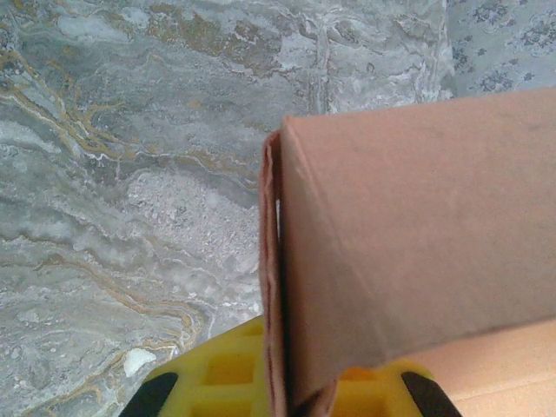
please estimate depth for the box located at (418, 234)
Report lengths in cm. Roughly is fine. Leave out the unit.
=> 6
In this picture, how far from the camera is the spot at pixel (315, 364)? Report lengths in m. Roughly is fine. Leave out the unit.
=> 0.06
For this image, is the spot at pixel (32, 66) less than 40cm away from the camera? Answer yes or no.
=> Yes.
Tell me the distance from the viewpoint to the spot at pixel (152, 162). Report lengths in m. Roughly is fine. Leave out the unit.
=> 0.24
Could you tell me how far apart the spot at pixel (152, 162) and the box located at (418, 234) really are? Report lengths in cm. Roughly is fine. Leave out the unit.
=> 22
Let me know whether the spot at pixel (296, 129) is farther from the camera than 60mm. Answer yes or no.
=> Yes.
